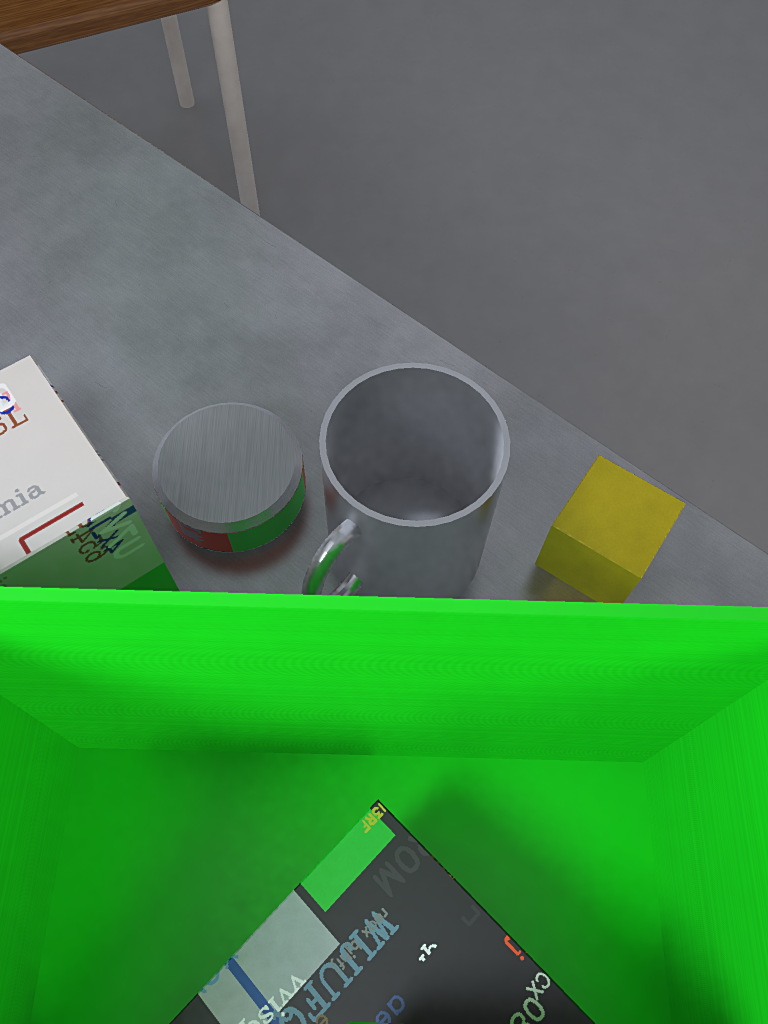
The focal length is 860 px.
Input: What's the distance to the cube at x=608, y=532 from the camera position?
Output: 45.0 centimetres.
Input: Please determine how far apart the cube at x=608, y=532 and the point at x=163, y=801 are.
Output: 26.6 centimetres.
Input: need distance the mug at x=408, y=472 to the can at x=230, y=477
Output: 10.5 centimetres.
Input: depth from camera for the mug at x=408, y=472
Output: 51.1 centimetres.
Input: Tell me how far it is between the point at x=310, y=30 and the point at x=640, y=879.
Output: 177.7 centimetres.
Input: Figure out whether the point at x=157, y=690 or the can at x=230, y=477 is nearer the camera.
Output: The point at x=157, y=690.
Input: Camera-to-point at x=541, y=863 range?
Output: 42.3 centimetres.
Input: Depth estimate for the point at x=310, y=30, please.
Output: 174.4 centimetres.
